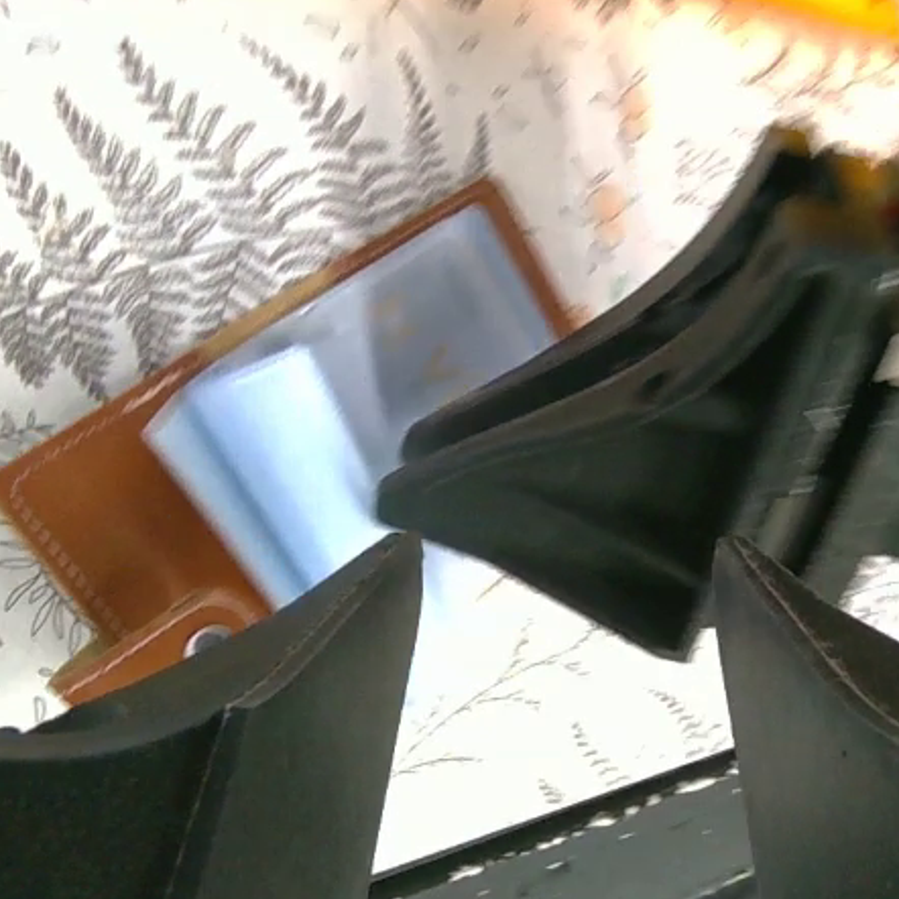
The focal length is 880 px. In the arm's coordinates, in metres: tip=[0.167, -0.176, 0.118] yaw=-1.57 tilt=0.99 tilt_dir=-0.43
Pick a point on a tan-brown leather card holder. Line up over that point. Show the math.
Tan-brown leather card holder: pixel (90, 499)
Where the gripper would land: (433, 523)
Gap right in the image ≈ -0.065 m
Gap up in the image ≈ 0.004 m
Image right, in the arm's axes = (cos(yaw), sin(yaw)) = (cos(-1.57), sin(-1.57)) = (0.001, -1.000)
Image up, in the arm's axes = (-sin(yaw), cos(yaw)) = (1.000, 0.001)
Move = gap right × image right + gap up × image up = -0.065 × (0.001, -1.000) + 0.004 × (1.000, 0.001) = (0.004, 0.065) m
Target = tip + move = (0.167, -0.176) + (0.004, 0.065) = (0.171, -0.111) m
Distance to move = √(0.004² + 0.065²) = 0.065 m
Lined up before moving (within 0.02 m)? 0.065 ≥ 0.02, so no
